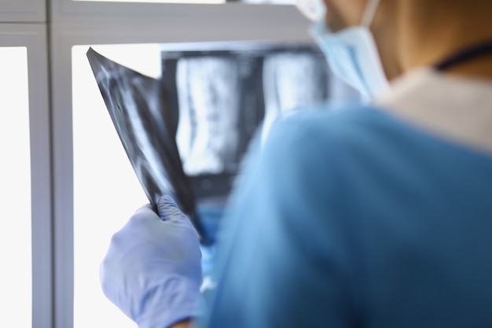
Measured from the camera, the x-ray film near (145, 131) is 1062 millimeters away.
